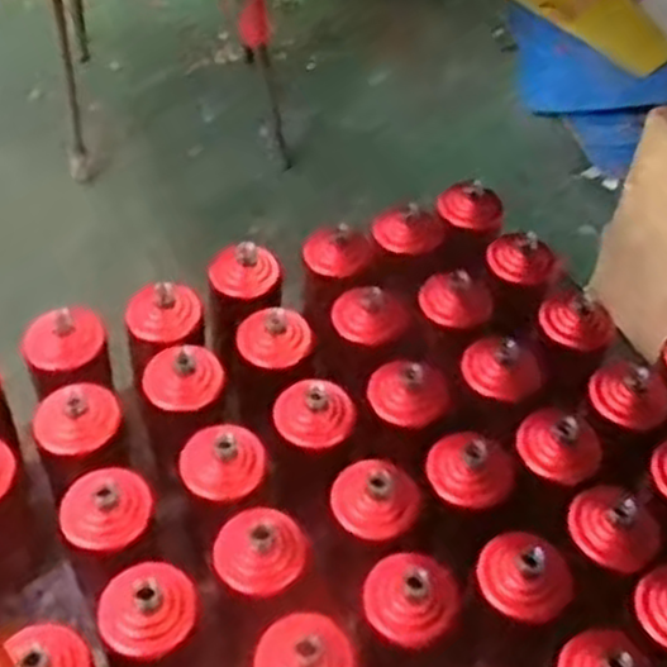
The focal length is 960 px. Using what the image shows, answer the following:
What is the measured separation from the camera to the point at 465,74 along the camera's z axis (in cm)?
204.2

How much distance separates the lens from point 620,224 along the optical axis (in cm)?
127.2

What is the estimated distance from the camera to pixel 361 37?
2168 mm

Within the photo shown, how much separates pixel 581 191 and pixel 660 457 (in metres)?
0.88

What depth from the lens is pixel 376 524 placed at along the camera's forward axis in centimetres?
90.7

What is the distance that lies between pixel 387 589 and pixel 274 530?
111 millimetres

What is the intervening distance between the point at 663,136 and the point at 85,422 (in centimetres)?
74.0

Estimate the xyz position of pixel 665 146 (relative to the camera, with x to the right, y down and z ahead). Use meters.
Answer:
(0.405, -0.228, 1.146)

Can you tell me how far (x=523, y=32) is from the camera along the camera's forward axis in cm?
194.0

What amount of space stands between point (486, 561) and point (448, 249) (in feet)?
1.43

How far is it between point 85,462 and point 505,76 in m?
1.30

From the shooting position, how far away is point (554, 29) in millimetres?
1933

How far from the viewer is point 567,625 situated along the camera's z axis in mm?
1024

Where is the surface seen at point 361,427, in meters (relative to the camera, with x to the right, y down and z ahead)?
(0.035, 0.111, 1.188)

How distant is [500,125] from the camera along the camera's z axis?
1988mm

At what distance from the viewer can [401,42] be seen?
6.969 feet

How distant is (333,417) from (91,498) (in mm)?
242

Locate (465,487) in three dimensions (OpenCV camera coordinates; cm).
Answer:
(12.6, 14.4, 93.8)
